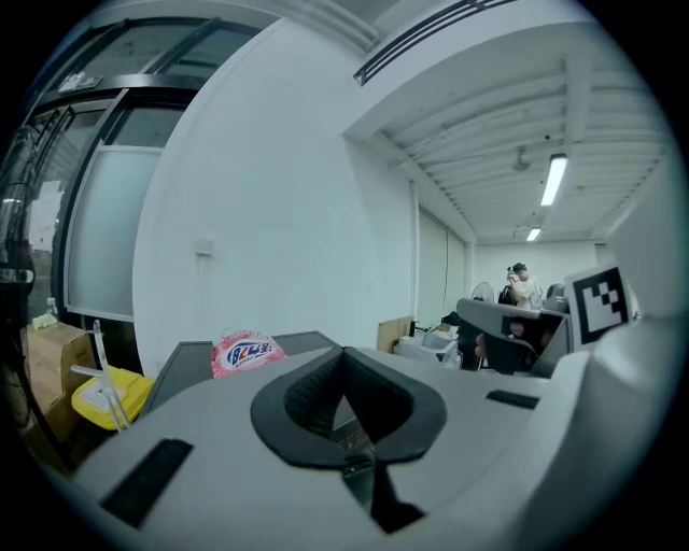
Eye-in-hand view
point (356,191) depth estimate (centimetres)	125
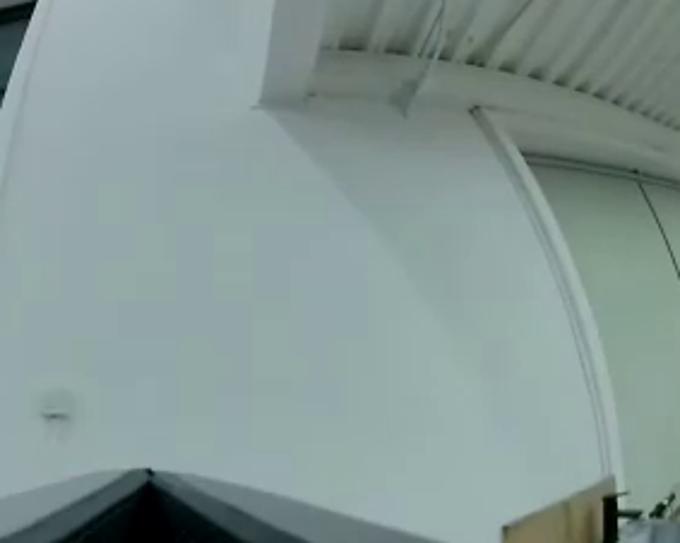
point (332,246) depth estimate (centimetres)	124
